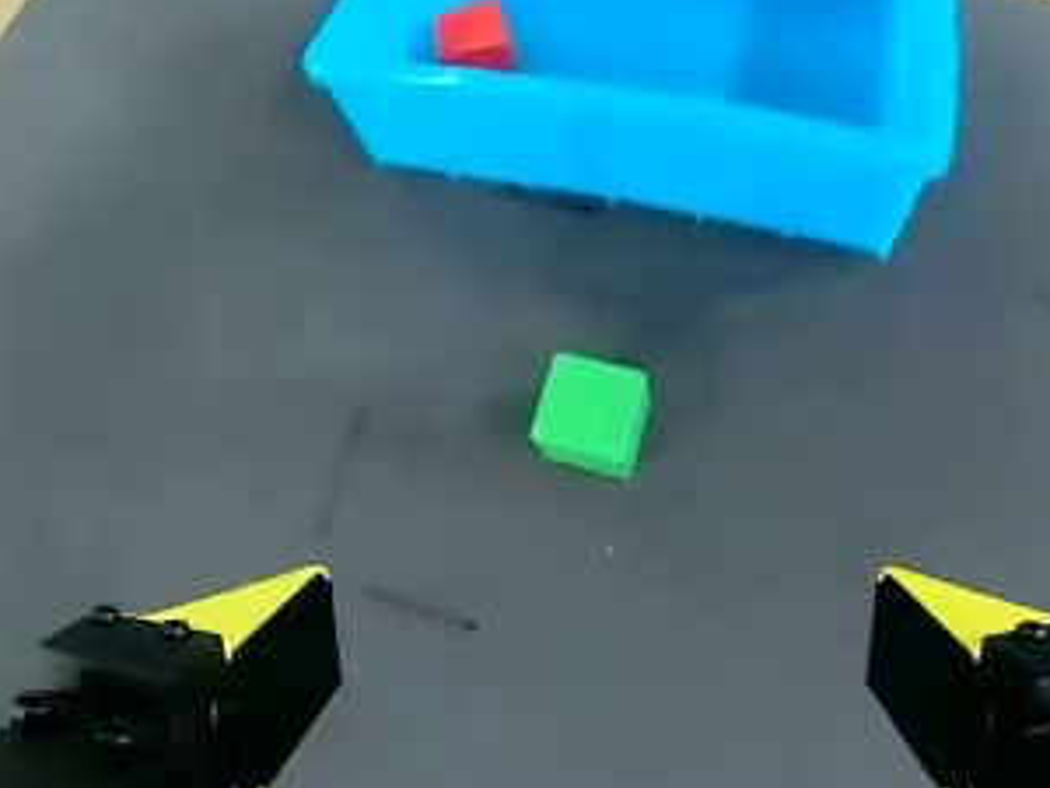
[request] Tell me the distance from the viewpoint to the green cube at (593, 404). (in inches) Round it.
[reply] 9 inches
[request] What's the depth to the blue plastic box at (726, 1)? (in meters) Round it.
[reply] 0.32 meters
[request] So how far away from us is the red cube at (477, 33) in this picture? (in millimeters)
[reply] 290 millimeters
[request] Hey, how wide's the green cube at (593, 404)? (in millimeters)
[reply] 33 millimeters
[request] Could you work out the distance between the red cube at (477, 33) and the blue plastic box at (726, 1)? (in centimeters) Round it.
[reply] 12 centimeters
